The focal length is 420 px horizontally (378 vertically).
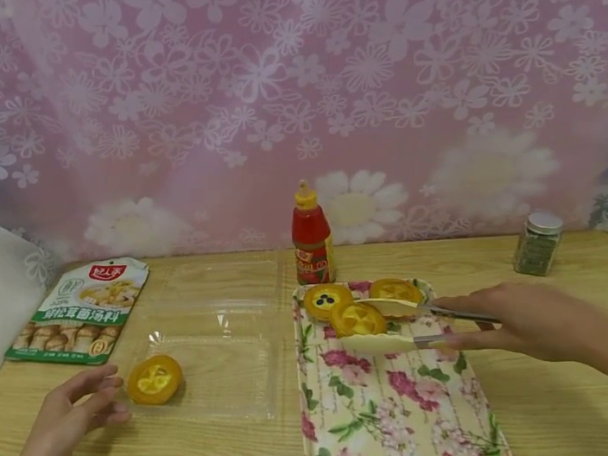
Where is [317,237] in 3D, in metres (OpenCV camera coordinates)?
(0.019, 0.016, 0.642)

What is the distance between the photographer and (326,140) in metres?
0.631

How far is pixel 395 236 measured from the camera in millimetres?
807

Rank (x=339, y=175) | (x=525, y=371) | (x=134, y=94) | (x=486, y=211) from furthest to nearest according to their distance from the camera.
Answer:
(x=486, y=211) > (x=339, y=175) > (x=525, y=371) > (x=134, y=94)

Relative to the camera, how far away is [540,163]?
2.271 ft

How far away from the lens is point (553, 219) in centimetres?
66.3

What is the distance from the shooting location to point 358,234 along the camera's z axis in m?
0.779

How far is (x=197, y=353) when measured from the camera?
0.617 metres

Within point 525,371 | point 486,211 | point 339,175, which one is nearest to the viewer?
point 525,371

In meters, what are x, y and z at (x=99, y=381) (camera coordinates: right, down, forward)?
(-0.262, 0.220, 0.517)

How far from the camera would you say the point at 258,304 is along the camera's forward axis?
0.686m

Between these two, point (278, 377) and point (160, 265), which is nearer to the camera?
point (278, 377)

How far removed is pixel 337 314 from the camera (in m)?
0.548

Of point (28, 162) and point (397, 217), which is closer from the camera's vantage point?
point (28, 162)

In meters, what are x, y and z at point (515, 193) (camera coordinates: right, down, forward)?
(0.335, -0.064, 0.731)

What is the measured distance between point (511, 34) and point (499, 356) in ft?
1.499

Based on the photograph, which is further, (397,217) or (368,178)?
(397,217)

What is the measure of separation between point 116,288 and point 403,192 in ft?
1.766

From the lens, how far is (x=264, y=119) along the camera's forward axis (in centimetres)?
57.6

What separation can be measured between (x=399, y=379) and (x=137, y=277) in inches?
18.44

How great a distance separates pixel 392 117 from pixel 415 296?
0.290 metres

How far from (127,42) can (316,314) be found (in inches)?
19.27

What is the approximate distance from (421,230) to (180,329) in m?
0.466
